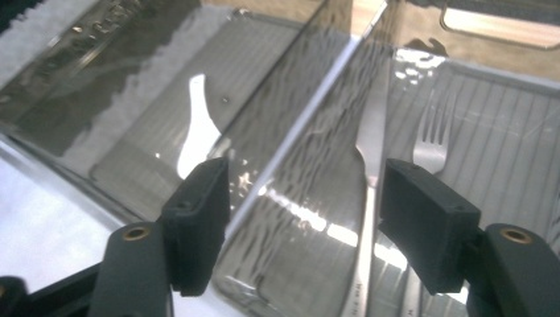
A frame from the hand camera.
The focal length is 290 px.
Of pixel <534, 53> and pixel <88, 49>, pixel <88, 49> is higher.
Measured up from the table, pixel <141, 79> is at 3 centimetres.
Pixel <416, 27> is 2 centimetres above the table.
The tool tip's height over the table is 11 centimetres.
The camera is 21 centimetres above the table.
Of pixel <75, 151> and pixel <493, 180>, pixel <493, 180> is lower.
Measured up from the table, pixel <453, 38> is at 2 centimetres.
